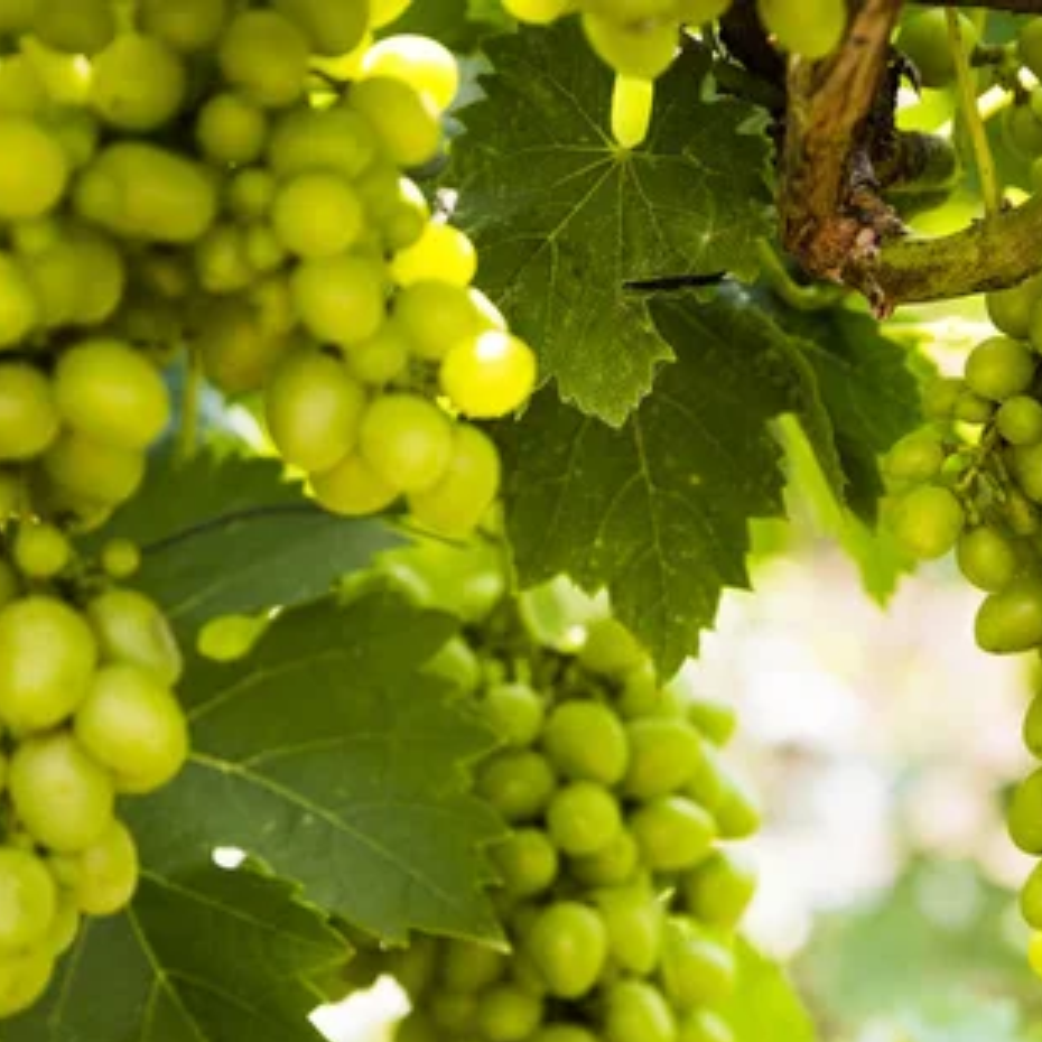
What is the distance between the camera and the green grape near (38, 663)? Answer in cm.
Looks like 55.2 cm.
